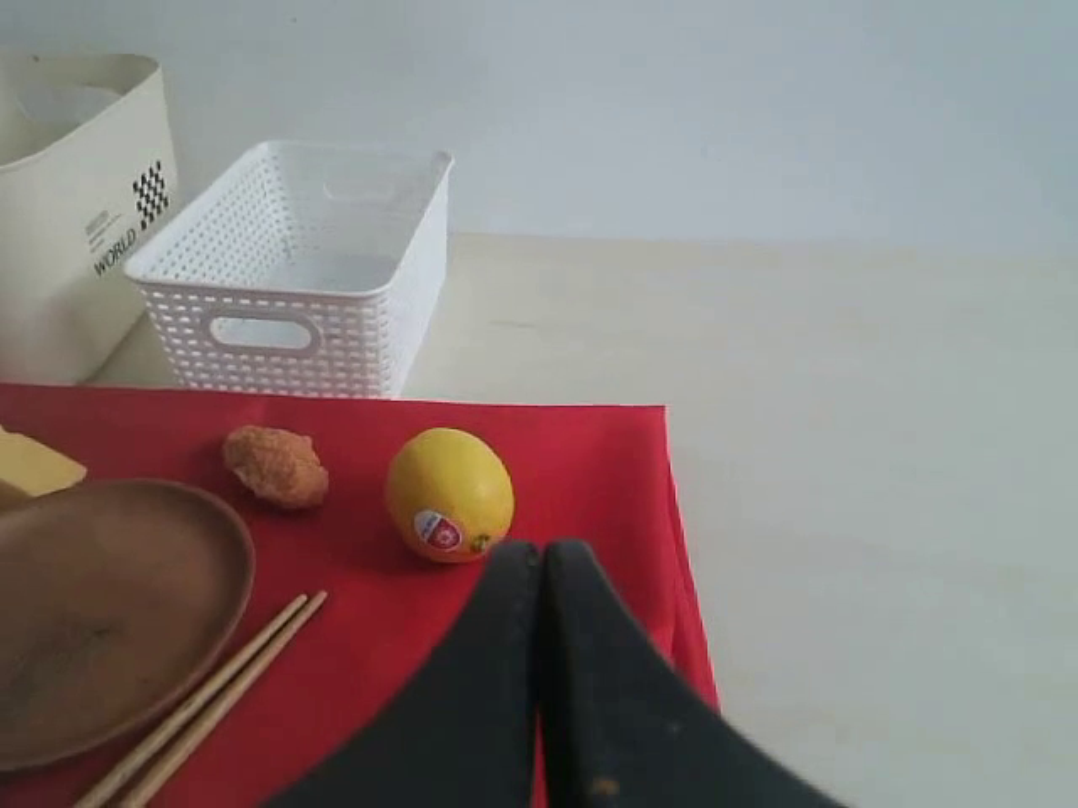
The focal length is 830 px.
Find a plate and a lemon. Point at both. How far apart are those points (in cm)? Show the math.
Plate: at (101, 611), depth ≈ 35.8 cm
Lemon: at (450, 492), depth ≈ 36.4 cm
Difference across the image ≈ 15.6 cm
Depth difference = 36.4 - 35.8 = 0.6 cm
Total distance = √(difference across the image² + depth difference²) = √(15.6² + 0.6²) = 15.6 cm
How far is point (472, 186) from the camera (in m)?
0.67
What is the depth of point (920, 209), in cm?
65.4
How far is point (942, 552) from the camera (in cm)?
40.8
